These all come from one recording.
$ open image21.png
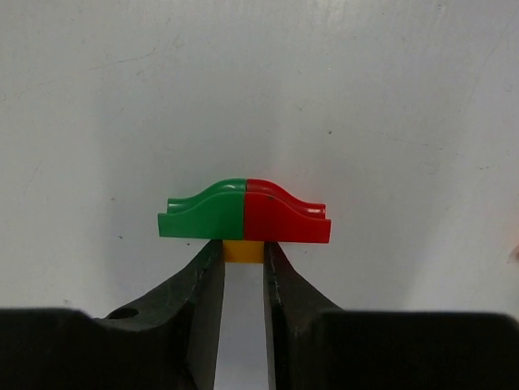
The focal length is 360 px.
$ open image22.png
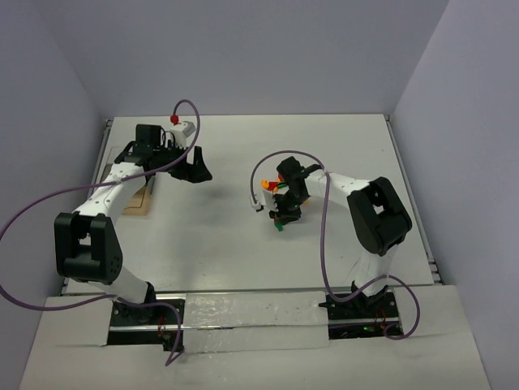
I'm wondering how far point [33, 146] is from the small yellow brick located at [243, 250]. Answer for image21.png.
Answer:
0.091 metres
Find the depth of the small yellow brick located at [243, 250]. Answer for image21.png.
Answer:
0.145 metres
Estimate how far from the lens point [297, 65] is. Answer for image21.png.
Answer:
0.126 metres
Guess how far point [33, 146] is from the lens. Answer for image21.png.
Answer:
0.139 metres
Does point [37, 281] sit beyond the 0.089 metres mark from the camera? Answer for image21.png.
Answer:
yes
